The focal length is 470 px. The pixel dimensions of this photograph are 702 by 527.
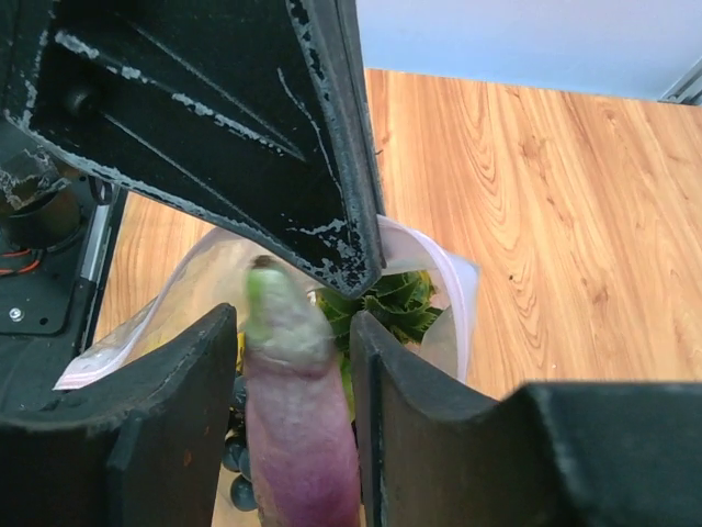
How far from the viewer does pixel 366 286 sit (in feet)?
0.37

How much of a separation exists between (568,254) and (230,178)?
467 millimetres

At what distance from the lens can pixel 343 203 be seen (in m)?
0.10

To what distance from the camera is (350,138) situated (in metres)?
0.09

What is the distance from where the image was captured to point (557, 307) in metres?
0.46

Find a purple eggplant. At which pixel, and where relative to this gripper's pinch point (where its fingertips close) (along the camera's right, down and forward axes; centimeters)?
[302,438], offset (0.6, 2.9, -2.5)

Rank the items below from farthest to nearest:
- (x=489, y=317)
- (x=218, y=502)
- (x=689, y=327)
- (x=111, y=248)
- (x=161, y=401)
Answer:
1. (x=689, y=327)
2. (x=489, y=317)
3. (x=111, y=248)
4. (x=218, y=502)
5. (x=161, y=401)

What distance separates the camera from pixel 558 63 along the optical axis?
2.094 ft

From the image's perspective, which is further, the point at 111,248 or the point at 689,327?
the point at 689,327

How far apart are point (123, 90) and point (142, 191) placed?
0.069ft

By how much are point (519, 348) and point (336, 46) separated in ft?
1.31

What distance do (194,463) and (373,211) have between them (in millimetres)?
64

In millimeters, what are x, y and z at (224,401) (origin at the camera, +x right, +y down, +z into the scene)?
(-32, 35, 118)

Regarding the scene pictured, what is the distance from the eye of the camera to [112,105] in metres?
0.09

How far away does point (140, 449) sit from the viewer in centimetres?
6.3

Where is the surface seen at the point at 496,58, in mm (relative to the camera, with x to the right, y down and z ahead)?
(186, -265, 622)

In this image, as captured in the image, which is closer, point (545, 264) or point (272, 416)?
point (272, 416)

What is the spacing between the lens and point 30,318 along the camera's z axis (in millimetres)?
350
